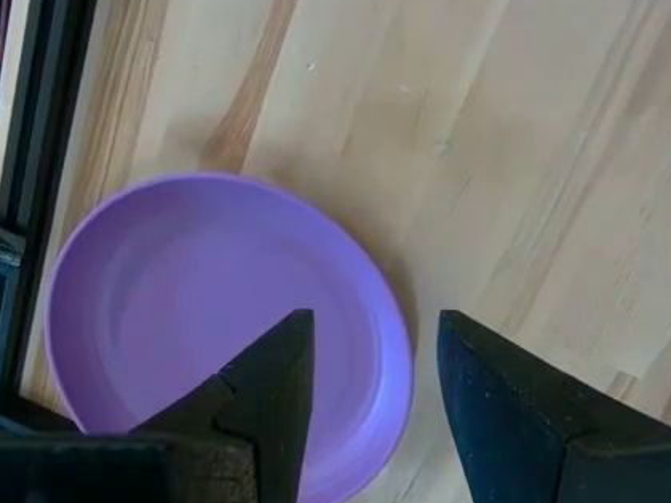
How far away does pixel column 331, row 225 sit from the point where this was shot in centimeters? Roughly 24.1 centimetres
dist pixel column 134, row 328 to pixel column 542, row 24 in centimeters? Roughly 25.9 centimetres
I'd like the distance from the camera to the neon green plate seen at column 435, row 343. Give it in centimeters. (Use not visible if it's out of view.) not visible
Can the camera see the purple plate right now? Yep
